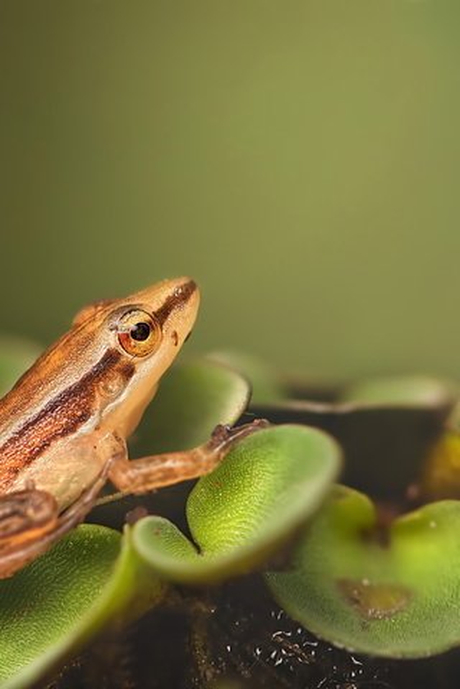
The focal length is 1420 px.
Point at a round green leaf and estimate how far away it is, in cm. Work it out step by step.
Position in the image: (243, 505)
Opposite edges: (155, 570), (332, 441)
Size in the image = √((332 − 155)² + (570 − 441)²) = 219 px
Real size ≈ 2.0 cm
Depth = focal length × real size ÷ size in the image = 1420 × 2.0 ÷ 219 = 13.0 cm
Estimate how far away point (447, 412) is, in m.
0.159
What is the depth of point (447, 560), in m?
0.139
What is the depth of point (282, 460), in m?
0.131
